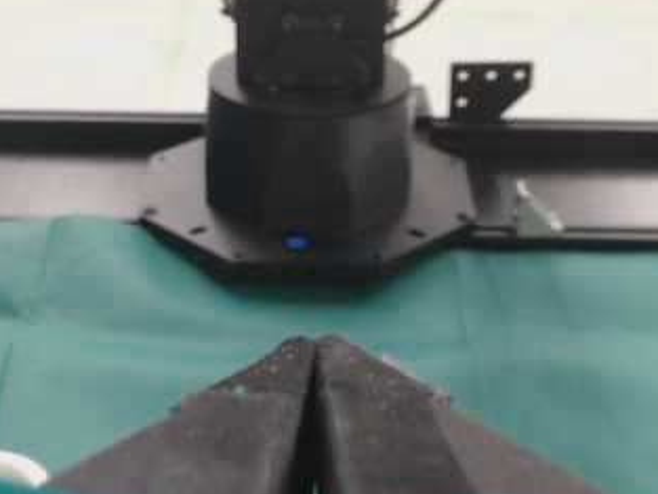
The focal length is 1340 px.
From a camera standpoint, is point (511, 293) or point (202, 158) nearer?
point (511, 293)

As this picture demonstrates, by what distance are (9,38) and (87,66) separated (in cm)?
25.2

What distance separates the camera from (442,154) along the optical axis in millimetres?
899

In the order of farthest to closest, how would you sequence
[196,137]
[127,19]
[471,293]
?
[127,19]
[196,137]
[471,293]

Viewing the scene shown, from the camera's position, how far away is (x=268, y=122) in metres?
0.774

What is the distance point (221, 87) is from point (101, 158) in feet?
0.585

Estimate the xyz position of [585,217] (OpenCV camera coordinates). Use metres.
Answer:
(0.168, -0.019, 0.887)

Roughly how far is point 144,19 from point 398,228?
251.8cm

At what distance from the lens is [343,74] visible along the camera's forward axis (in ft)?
2.596

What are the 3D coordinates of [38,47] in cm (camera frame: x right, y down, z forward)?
(-65.4, -45.0, 303.8)

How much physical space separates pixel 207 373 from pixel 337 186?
15.3 cm

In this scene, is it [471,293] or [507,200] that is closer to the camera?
[471,293]

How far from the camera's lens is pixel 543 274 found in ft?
2.632

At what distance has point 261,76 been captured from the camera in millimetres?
787

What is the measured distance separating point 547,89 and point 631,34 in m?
0.443

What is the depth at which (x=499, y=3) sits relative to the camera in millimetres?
3484

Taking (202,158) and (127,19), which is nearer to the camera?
(202,158)

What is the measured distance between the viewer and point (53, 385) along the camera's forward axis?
0.677 metres

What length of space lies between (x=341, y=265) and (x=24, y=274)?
18.3cm

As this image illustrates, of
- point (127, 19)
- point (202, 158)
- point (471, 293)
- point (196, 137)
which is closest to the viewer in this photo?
point (471, 293)

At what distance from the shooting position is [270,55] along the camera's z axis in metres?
0.781

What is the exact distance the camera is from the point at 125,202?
34.55 inches

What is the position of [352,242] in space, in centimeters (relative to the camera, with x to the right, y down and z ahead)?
(1.4, -0.2, 79.0)
